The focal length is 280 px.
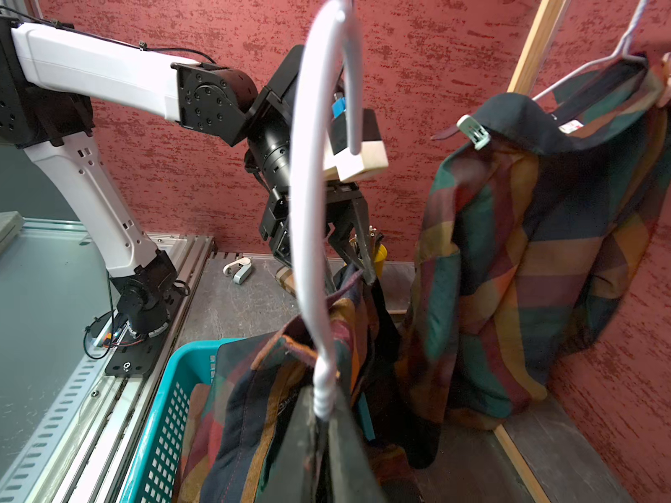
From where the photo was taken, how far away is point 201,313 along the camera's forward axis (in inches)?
22.65

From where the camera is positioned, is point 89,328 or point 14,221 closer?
point 89,328

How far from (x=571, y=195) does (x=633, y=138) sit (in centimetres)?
8.0

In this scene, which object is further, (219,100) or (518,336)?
(518,336)

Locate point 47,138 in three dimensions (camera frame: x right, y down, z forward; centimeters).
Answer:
(-34.3, -12.5, 30.9)

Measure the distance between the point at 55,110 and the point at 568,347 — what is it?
2.848 feet

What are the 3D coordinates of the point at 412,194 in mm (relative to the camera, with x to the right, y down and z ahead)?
(210, -150, 798)

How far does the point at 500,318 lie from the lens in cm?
47.7

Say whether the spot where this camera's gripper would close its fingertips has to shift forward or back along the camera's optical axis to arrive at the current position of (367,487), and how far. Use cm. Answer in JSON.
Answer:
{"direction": "back", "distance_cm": 3.9}

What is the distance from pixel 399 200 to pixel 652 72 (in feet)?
1.709

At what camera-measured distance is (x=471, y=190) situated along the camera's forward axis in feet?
1.065

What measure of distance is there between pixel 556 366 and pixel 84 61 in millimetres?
852

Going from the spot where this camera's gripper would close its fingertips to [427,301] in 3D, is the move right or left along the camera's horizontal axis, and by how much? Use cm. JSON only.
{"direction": "right", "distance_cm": 11.8}

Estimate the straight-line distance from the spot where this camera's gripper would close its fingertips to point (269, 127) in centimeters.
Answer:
28.3

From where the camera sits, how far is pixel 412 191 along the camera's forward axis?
79.4 cm

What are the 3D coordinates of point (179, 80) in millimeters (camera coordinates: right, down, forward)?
(-159, -162, 273)

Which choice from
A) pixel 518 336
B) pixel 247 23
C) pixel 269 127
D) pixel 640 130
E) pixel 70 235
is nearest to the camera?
pixel 269 127

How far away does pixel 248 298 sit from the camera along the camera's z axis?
63.0cm

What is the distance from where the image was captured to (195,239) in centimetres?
77.0

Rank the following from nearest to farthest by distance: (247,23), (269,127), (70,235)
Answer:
(269,127) < (247,23) < (70,235)

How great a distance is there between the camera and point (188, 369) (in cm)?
39.5

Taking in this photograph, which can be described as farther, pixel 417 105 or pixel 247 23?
pixel 417 105

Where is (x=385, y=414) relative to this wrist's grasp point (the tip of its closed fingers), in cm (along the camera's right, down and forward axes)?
(8.0, 18.2, 34.4)

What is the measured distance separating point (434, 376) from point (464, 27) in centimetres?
65.0

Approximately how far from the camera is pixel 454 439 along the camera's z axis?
0.472 meters

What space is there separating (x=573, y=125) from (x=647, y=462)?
47.0 centimetres

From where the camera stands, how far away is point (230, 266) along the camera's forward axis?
2.184 ft
